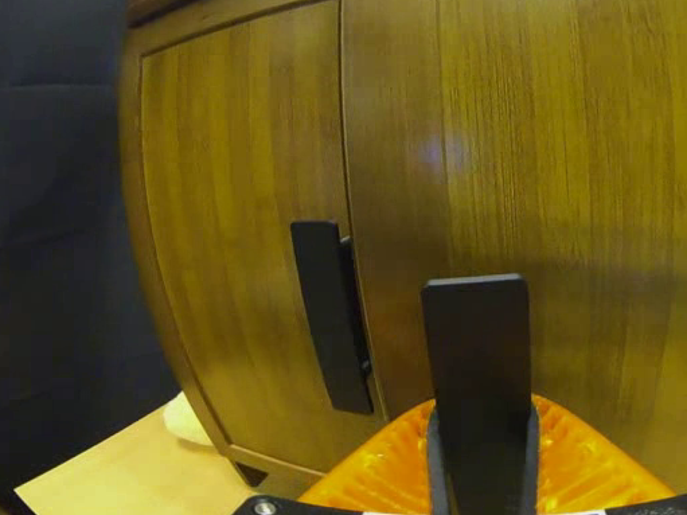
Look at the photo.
Say which is nearer to the lens: point (633, 500) or point (409, 124).

point (633, 500)

In this image, is point (659, 176) over 8 cm away from the camera? Reply YES or NO.

YES.

How much more distant than point (401, 262) is point (284, 486) (cm)? Number only.

36.3

dist point (284, 486) to point (633, 500) (cm)? Number only.

56.7

